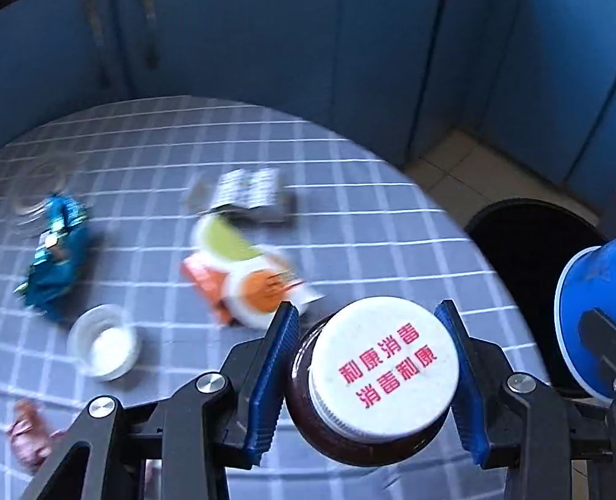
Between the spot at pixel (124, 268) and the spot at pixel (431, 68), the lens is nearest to the spot at pixel (124, 268).
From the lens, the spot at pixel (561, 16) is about seventy-five centimetres away.
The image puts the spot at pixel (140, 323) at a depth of twenty centimetres.
